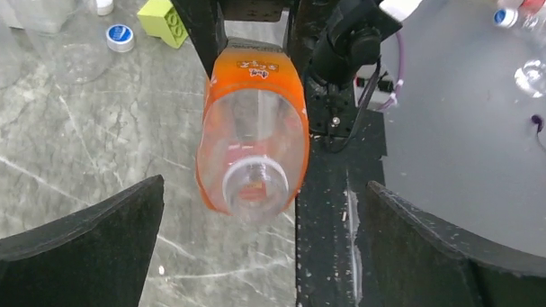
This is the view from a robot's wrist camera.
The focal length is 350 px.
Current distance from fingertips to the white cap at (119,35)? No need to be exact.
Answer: 35 cm.
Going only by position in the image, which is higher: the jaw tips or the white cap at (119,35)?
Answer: The white cap at (119,35).
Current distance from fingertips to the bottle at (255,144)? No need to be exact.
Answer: 4 cm.
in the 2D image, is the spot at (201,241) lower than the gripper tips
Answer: Yes.
